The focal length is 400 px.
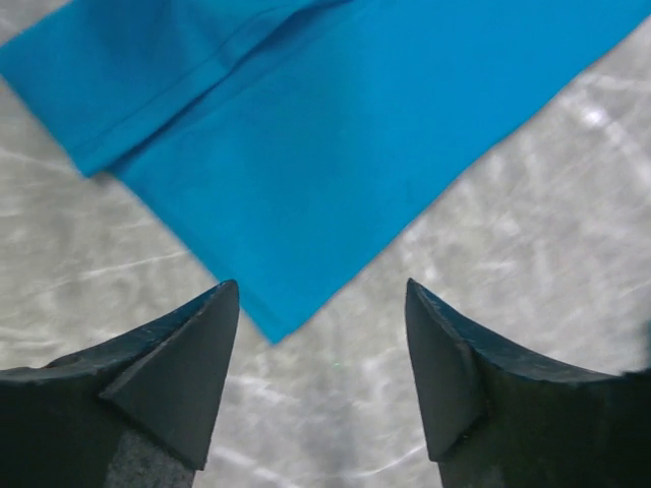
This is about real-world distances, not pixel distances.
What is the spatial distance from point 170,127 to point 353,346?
177 mm

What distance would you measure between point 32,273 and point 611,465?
0.28 meters

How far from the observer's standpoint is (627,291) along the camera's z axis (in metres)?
0.29

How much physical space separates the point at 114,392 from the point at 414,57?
0.858 ft

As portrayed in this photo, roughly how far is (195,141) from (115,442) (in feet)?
0.67

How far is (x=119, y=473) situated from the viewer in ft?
0.24

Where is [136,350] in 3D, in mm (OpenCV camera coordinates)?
(-42, 23, 84)

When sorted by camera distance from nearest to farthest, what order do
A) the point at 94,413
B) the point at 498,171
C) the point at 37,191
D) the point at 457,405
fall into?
the point at 94,413, the point at 457,405, the point at 37,191, the point at 498,171

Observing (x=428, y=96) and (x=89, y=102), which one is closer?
(x=89, y=102)

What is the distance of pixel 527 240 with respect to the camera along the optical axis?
0.906ft

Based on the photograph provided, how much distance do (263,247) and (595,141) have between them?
0.25m

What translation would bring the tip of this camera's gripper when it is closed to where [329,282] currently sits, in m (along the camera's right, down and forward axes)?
(0.002, 0.007, 0.105)

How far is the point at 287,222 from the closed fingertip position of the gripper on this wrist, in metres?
0.11

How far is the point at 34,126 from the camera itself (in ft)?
0.76

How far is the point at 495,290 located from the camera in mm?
272

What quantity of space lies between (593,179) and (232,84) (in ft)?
0.84

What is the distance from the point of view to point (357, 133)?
25.7cm

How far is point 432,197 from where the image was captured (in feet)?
0.87

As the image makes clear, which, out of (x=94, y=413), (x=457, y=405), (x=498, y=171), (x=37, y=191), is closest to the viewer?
(x=94, y=413)

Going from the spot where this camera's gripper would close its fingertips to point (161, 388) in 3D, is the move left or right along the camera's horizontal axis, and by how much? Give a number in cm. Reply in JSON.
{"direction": "left", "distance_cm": 3.2}

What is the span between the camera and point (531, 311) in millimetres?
276

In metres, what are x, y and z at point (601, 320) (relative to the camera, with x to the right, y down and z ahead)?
(0.192, 0.057, 0.284)

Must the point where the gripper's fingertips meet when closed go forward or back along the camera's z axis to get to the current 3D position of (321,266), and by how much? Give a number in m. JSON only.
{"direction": "forward", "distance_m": 0.104}

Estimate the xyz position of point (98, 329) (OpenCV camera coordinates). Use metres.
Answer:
(-0.140, 0.052, 0.235)

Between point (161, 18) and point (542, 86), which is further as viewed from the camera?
point (542, 86)

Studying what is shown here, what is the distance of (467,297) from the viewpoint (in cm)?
26.9
